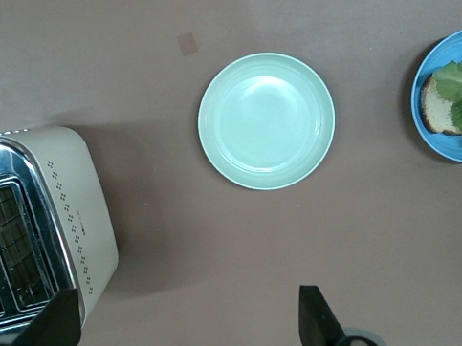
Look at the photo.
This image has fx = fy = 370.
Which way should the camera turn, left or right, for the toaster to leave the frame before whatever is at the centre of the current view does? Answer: right
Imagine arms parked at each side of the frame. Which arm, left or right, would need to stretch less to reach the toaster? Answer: left
